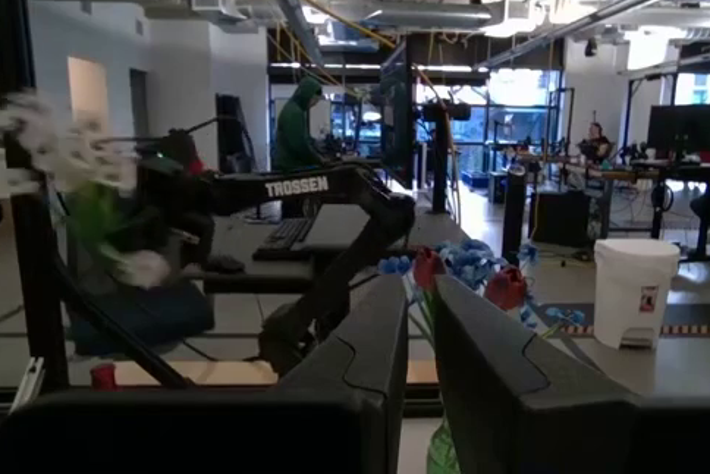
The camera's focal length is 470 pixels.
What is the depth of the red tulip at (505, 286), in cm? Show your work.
Physical size: about 3.5 cm
Opposite edges: (494, 275), (521, 302)
Size in pixels = sqrt((521 - 494)^2 + (302 - 275)^2) = 38 px
Depth = focal length * physical size / size in pixels = 470 * 3.5 / 38 = 43.3 cm
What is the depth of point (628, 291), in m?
2.861
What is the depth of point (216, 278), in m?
1.223
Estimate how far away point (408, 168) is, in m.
1.199
